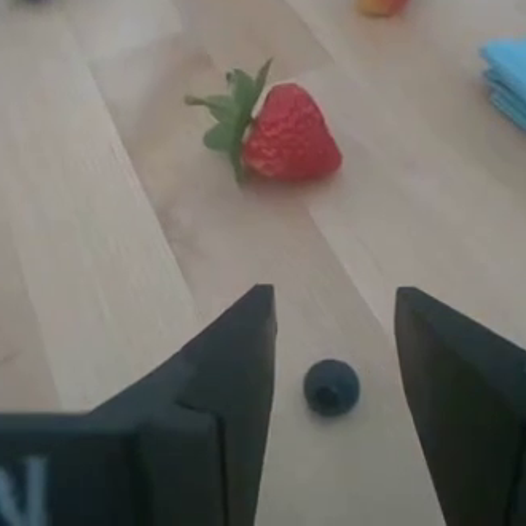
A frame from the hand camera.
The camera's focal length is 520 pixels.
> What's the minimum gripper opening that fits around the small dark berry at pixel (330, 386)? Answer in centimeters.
about 1.5 cm
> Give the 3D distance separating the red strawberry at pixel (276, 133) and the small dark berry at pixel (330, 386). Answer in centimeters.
about 7.7 cm
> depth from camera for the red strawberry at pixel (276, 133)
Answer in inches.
about 6.3 in
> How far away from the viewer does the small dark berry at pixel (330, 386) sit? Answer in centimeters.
about 14.0 cm
